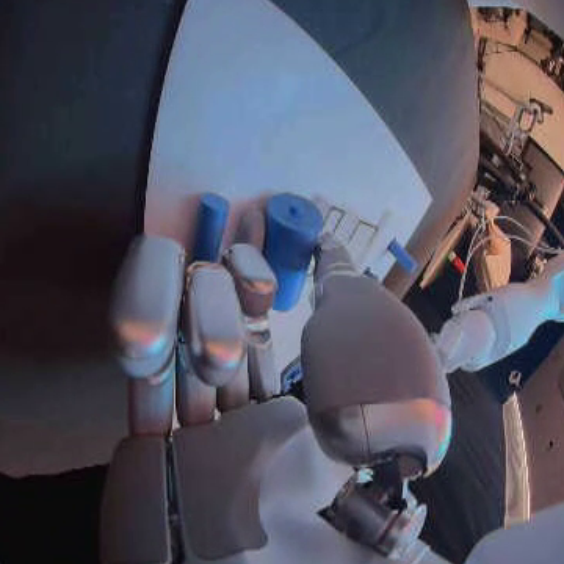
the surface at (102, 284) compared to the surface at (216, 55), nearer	The surface at (216, 55).
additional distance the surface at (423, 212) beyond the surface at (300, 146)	19.2 cm.
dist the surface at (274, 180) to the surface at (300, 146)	2.2 cm.
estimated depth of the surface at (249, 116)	8.8 cm.
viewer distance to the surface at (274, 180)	11.8 cm.
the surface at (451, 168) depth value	28.7 cm.
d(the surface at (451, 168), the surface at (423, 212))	9.7 cm.
